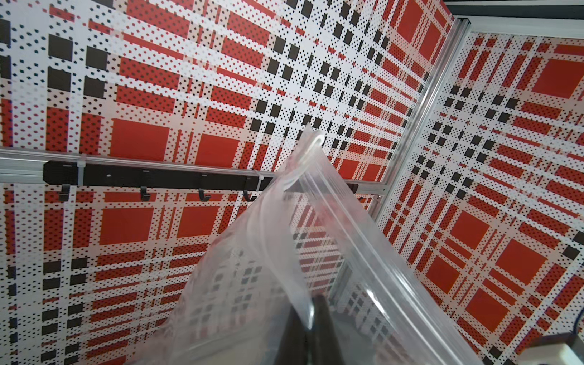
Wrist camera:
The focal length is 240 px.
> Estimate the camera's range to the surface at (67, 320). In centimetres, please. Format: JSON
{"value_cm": 46.2}
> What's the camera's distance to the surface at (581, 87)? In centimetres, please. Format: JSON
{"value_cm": 45.6}
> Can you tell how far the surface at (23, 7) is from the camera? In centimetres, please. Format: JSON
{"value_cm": 25.3}
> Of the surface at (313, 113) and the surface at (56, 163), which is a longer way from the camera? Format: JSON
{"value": "surface at (313, 113)"}
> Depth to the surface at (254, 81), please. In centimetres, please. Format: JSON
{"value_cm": 41.1}
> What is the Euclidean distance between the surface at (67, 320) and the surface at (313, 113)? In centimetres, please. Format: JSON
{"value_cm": 57.5}
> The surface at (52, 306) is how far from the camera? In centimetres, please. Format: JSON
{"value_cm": 43.5}
